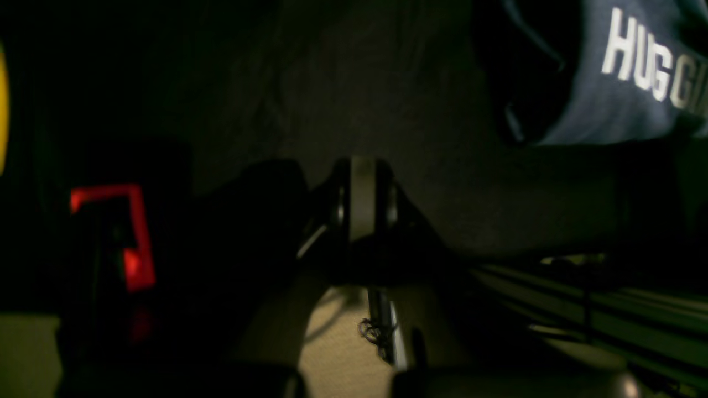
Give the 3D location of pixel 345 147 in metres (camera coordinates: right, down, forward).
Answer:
(-0.008, -0.033, 0.182)

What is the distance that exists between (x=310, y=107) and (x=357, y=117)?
2.9 centimetres

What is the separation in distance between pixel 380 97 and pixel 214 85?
9.6cm

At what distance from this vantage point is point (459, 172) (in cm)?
19.9

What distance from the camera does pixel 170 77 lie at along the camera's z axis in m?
0.162

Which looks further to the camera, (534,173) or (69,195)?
(534,173)

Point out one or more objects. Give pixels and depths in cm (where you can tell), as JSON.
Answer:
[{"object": "t-shirt", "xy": [625, 82]}, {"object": "red clamp", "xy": [139, 270], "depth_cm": 15.7}]

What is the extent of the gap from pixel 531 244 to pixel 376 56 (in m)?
0.164

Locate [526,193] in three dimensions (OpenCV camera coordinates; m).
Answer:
(0.116, -0.006, 0.209)

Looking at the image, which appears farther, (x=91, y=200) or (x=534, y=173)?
(x=534, y=173)

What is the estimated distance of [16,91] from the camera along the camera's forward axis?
145 millimetres

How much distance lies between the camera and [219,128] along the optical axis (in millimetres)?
167

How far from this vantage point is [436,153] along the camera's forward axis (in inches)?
7.68

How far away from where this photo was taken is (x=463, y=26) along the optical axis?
0.199 m

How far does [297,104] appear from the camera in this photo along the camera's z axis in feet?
0.578

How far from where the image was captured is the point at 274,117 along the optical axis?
6.82 inches

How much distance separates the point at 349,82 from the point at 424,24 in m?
0.064
